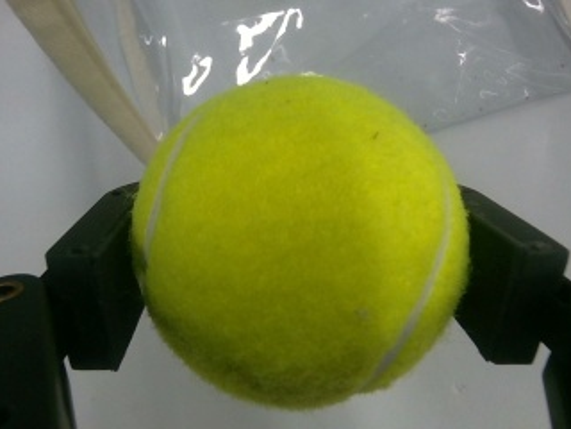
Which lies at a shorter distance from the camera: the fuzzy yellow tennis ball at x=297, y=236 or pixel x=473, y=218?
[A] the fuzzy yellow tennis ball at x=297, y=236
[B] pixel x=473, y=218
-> [A] the fuzzy yellow tennis ball at x=297, y=236
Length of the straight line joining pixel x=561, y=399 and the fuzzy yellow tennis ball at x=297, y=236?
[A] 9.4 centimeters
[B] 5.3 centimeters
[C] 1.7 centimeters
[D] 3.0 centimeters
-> [B] 5.3 centimeters
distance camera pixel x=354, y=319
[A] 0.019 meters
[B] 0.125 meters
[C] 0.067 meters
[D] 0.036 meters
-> [C] 0.067 meters
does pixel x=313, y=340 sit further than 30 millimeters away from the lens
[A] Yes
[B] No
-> [A] Yes
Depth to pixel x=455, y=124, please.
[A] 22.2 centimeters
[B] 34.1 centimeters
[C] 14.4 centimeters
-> [A] 22.2 centimeters
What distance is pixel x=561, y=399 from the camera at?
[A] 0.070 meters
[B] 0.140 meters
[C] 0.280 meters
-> [A] 0.070 meters
